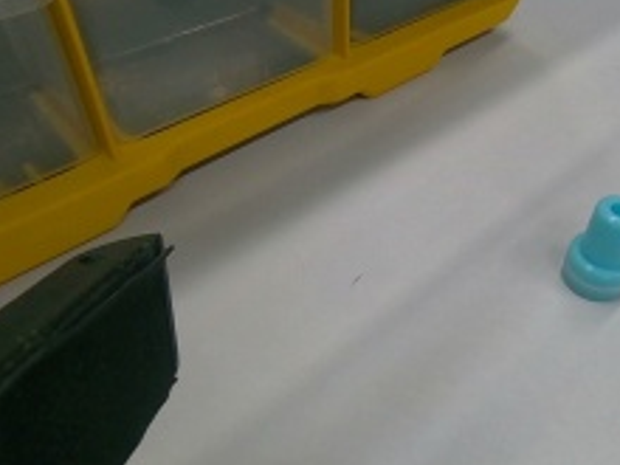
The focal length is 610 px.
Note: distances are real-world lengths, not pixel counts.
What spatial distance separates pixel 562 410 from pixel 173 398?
12.6cm

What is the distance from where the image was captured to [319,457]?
7.40 inches

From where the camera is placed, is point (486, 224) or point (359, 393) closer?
point (359, 393)

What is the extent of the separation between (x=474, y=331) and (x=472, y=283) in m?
0.022

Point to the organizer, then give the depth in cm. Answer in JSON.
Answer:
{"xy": [162, 91], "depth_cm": 25.4}

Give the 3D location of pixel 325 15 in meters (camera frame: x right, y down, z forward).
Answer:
(0.008, -0.102, 0.286)

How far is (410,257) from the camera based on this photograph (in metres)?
0.242

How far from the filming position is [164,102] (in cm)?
25.8

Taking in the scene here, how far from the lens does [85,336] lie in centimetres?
7.4

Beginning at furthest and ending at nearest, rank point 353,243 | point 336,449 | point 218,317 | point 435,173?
1. point 435,173
2. point 353,243
3. point 218,317
4. point 336,449

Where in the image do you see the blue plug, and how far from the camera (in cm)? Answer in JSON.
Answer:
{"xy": [604, 249], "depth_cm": 20.8}

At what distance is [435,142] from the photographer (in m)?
0.292

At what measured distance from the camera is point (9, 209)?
9.23 inches

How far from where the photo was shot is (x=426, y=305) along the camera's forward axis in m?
0.225

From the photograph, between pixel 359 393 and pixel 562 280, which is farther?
pixel 562 280

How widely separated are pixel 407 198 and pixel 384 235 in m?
0.025

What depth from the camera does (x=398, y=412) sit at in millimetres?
196

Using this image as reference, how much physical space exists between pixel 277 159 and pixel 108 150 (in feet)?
0.241

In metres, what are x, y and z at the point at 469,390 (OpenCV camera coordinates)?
(0.053, 0.053, 0.200)
